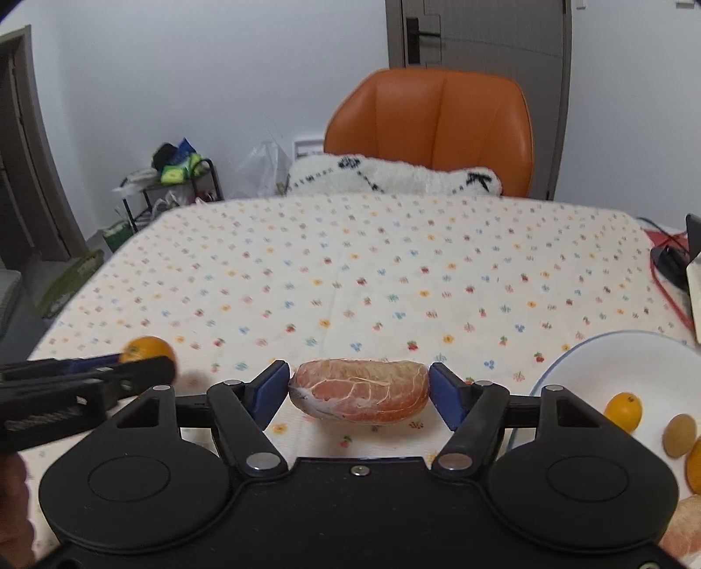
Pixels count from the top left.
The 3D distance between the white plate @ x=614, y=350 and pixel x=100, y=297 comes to 46.7 cm.
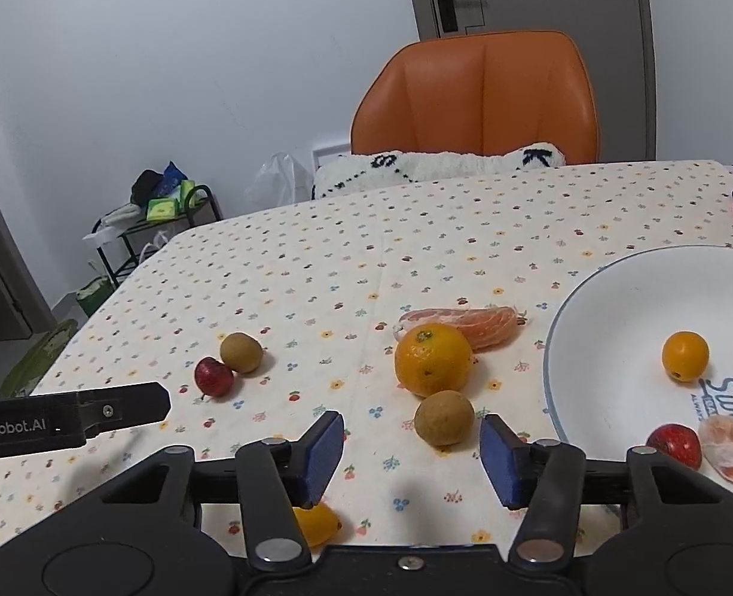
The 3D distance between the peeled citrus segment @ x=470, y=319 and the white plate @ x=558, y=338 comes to 6.2 cm.
